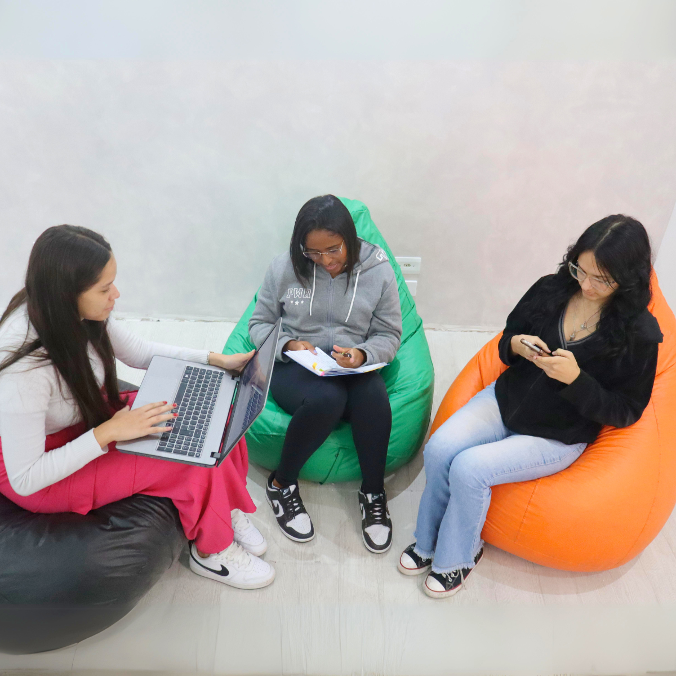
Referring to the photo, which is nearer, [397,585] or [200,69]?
[397,585]

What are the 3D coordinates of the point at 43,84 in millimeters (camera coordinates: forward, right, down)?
(2164, -1177, -1013)

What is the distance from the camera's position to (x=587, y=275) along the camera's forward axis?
4.69 feet

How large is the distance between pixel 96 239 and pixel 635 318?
4.55 feet

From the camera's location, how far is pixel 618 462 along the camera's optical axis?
158 cm

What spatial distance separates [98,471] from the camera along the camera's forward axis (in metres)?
1.44

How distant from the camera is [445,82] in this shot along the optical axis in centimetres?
212

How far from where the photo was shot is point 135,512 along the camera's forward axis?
1463mm

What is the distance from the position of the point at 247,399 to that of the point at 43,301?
56cm

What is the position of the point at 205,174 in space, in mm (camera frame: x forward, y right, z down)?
(2359, -575, -710)

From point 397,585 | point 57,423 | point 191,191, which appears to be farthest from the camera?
point 191,191

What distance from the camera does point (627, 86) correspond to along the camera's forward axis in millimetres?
2109

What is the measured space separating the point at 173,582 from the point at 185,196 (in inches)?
62.4

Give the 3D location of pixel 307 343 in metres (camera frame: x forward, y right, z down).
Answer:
(1.92, -0.11, 0.02)

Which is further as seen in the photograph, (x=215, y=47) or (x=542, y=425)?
(x=215, y=47)

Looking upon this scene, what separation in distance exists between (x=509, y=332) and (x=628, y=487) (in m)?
0.56

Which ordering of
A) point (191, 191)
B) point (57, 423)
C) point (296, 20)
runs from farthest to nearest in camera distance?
point (191, 191) → point (296, 20) → point (57, 423)

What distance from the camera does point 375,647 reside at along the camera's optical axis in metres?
0.60

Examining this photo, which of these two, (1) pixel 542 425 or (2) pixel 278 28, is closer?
(1) pixel 542 425

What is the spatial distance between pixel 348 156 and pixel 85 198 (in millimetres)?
1197

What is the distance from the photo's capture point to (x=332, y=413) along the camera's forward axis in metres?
1.75

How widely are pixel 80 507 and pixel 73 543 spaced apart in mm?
102

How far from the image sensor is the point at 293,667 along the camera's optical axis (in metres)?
0.59
